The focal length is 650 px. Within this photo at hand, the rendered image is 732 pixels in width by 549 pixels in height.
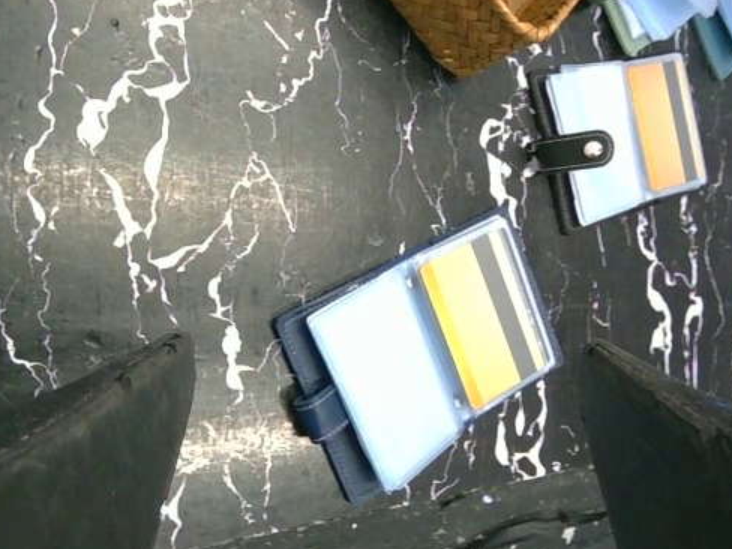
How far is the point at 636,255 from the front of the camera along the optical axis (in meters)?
0.44

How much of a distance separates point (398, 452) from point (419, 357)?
0.05 m

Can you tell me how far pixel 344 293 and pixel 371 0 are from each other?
0.16 meters

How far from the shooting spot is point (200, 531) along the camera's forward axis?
29.0 centimetres

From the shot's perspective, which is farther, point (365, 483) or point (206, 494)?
point (365, 483)

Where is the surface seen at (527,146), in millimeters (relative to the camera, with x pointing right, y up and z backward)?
(99, 79, -395)

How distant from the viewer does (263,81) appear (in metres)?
0.31

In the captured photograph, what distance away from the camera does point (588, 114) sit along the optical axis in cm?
40.8

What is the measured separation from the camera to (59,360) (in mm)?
265

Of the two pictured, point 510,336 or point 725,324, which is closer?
point 510,336

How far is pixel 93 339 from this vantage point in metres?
0.27

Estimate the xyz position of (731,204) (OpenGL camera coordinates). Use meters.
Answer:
(0.291, 0.056, -0.502)

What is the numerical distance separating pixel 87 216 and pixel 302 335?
10.7 cm

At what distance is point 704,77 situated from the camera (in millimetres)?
490

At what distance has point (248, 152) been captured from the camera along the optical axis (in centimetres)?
30.7

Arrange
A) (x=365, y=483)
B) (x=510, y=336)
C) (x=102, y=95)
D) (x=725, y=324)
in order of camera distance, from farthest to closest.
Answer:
(x=725, y=324) → (x=510, y=336) → (x=365, y=483) → (x=102, y=95)

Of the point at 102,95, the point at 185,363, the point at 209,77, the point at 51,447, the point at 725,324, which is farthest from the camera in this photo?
the point at 725,324

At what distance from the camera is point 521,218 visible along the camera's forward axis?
39.0 centimetres

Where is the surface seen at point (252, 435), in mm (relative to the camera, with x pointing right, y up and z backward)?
(-52, -75, -303)

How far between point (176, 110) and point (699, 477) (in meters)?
0.26

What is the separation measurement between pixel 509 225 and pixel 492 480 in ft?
0.48

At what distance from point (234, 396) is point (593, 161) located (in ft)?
0.78
